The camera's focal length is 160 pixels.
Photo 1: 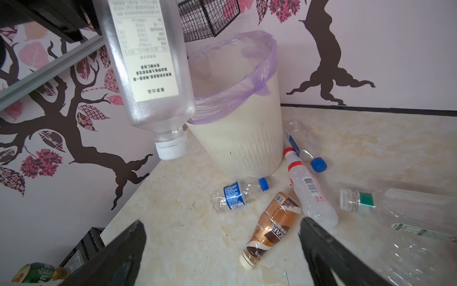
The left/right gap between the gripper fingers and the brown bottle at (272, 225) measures 11 cm right.
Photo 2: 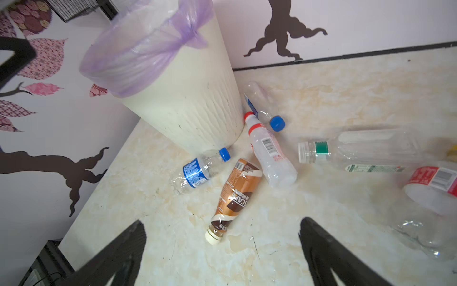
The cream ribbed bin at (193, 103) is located 23 cm from the end effector's fingertips.
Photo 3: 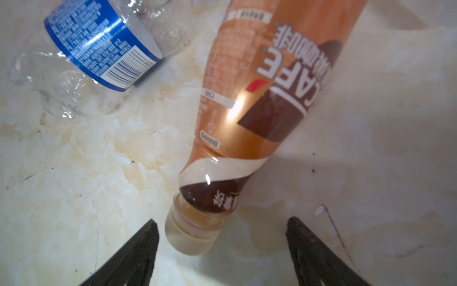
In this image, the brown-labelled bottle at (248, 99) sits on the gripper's right.
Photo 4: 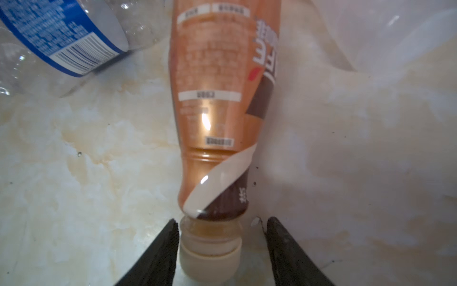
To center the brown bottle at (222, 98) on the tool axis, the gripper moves 0 cm right and 7 cm up.
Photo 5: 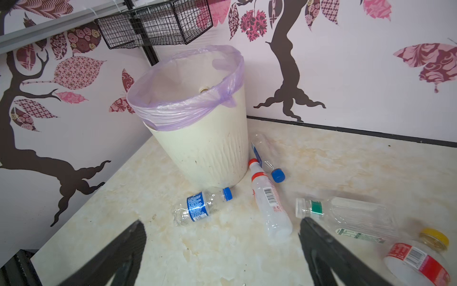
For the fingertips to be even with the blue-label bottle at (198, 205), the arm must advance 22 cm.
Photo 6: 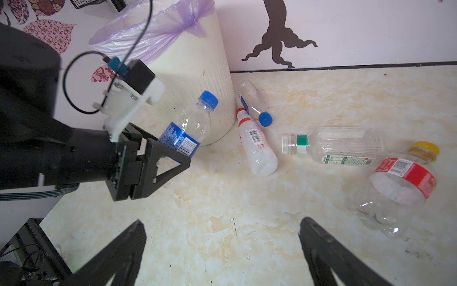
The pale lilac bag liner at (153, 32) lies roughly 26 cm from the fingertips.
